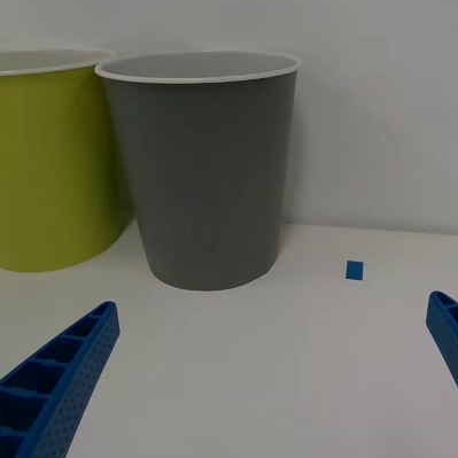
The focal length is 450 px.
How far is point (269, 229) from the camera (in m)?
0.496
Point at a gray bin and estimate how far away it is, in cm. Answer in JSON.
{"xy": [206, 160], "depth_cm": 41.5}
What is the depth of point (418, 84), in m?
0.538
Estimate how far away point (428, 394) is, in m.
0.358
